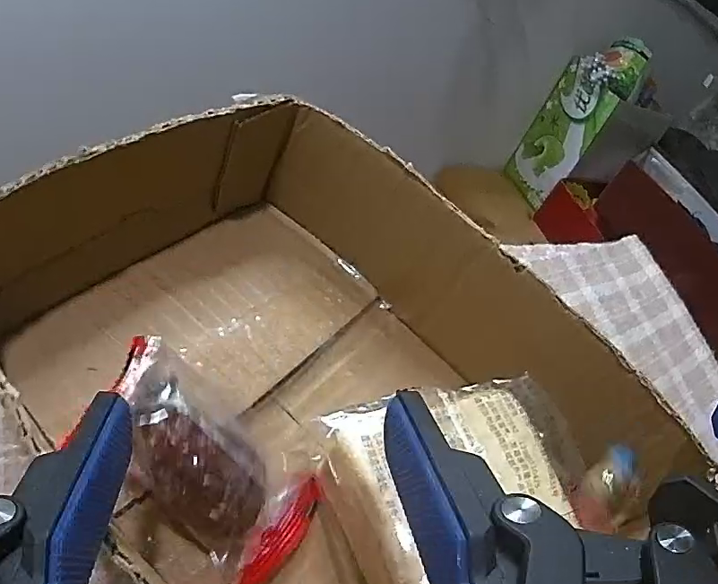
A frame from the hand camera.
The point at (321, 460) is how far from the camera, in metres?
0.178 metres from the camera.
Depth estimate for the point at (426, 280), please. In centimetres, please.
Around 23.9 centimetres.
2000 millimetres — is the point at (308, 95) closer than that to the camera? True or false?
true
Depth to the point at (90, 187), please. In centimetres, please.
16.6 centimetres or so.
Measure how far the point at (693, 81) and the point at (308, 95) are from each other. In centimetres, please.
It's about 84.6 centimetres.
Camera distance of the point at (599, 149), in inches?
It's roughly 30.7 inches from the lens.
